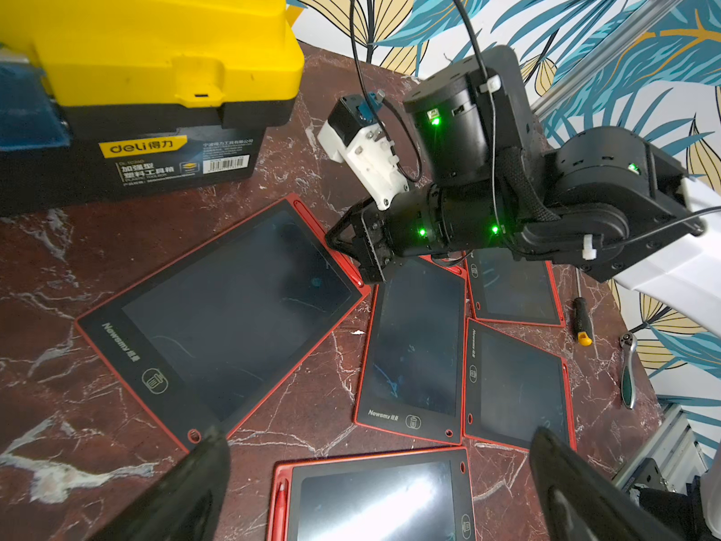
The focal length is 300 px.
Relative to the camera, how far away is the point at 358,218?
0.847ft

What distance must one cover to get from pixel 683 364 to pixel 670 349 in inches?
1.33

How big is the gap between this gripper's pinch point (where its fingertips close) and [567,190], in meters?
0.175

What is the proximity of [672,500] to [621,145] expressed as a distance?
526mm

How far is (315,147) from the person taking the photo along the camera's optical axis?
40.4 cm

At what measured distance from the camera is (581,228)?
0.565ft

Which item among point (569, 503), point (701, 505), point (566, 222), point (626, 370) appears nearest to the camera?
point (569, 503)

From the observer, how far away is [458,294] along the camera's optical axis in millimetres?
430

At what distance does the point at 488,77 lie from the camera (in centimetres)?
17.1

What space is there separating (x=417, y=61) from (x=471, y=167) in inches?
18.78

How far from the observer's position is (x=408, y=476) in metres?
0.316

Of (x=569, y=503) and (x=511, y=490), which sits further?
(x=511, y=490)

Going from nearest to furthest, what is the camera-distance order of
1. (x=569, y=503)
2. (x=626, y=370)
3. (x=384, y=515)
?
(x=569, y=503) → (x=384, y=515) → (x=626, y=370)

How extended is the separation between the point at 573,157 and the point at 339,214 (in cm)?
25.7

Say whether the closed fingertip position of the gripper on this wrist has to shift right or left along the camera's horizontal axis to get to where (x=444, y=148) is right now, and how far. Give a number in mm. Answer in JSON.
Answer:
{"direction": "right", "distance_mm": 50}

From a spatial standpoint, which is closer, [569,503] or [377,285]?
[569,503]

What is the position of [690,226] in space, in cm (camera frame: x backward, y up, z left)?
(-15.7, 2.3, -18.4)

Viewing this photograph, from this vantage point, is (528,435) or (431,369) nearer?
(431,369)

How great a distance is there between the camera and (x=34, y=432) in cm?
22.0

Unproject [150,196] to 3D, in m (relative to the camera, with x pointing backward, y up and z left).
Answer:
(-0.298, 0.065, 0.196)

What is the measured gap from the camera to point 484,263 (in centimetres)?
47.6

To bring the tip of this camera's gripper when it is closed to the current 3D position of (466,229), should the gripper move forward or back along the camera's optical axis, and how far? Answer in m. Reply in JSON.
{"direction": "forward", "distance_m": 0.134}

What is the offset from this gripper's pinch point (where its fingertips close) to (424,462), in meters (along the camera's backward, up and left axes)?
(-0.233, -0.146, -0.064)

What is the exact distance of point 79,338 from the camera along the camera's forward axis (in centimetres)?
24.6

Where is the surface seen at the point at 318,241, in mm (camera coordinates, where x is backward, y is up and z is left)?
(-357, 32, 47)

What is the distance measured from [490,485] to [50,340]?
450 mm
